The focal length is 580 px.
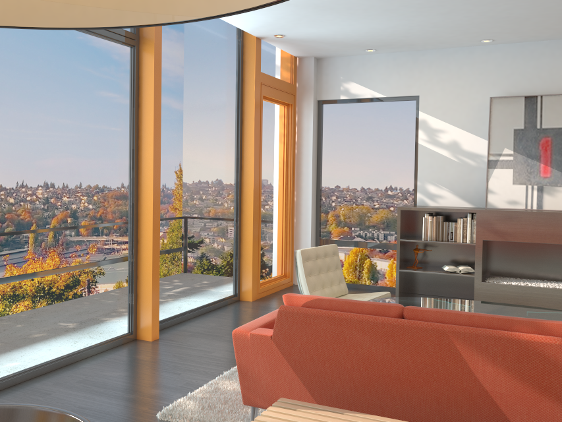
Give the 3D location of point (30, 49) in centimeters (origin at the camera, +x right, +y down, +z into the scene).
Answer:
(-179, -115, 412)

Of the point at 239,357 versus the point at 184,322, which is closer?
the point at 239,357

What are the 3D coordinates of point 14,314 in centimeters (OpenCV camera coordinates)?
(-187, 72, 409)

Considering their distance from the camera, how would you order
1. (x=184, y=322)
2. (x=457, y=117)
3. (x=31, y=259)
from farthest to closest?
(x=457, y=117) → (x=184, y=322) → (x=31, y=259)

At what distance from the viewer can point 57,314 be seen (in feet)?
14.6

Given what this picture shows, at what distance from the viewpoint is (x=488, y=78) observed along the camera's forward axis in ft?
23.5

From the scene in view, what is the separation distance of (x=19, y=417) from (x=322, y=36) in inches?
243

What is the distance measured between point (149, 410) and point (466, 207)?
189 inches

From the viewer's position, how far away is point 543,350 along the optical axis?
257 centimetres

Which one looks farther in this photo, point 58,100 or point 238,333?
point 58,100

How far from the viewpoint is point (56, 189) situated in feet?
14.4

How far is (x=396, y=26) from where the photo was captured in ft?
20.8

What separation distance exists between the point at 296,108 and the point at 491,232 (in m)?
3.13

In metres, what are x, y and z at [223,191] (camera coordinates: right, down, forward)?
(-0.66, -0.22, 6.68)

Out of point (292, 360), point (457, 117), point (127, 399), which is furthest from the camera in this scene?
point (457, 117)

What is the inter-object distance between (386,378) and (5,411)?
2.02m

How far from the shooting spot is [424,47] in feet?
23.9

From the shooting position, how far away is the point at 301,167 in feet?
26.5

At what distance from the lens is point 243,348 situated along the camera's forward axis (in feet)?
10.6

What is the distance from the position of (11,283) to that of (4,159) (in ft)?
2.83

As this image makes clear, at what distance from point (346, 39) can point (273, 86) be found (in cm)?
108

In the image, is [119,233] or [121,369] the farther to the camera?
[119,233]

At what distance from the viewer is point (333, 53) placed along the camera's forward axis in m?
7.69
